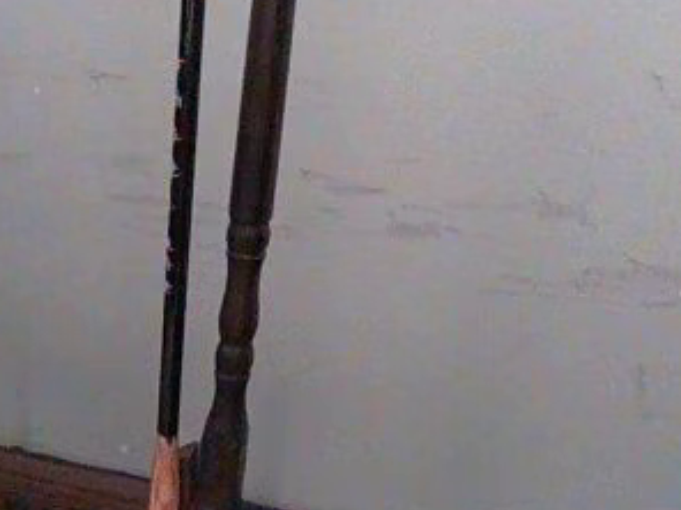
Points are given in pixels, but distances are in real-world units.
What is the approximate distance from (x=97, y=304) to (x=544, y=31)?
25.7cm

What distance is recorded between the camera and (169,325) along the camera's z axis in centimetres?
27.1

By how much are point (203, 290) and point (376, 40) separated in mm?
151

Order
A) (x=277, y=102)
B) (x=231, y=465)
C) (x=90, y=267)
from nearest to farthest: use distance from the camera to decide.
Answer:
(x=277, y=102)
(x=231, y=465)
(x=90, y=267)

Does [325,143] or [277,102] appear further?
[325,143]

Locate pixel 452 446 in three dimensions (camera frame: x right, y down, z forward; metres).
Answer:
(0.055, 0.096, 0.461)

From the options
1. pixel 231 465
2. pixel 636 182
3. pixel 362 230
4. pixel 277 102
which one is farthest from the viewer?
pixel 362 230

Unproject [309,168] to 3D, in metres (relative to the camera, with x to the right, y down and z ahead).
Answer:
(-0.015, -0.040, 0.428)

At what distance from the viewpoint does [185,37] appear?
9.68 inches

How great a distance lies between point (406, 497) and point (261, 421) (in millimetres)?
85

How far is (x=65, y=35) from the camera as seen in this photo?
0.43 metres

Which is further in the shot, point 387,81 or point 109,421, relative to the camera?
point 109,421

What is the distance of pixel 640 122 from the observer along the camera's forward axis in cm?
39.9

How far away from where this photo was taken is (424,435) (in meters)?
0.46

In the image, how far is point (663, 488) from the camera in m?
0.45

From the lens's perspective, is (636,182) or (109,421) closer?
(636,182)

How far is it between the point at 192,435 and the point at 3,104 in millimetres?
200

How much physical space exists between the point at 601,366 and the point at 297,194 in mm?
162

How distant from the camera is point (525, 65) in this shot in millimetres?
398

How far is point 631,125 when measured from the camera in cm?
39.9

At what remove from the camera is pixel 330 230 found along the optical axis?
43.6cm

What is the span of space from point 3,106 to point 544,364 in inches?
11.59

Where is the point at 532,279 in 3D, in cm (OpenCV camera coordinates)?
(8.7, 1.1, 42.8)
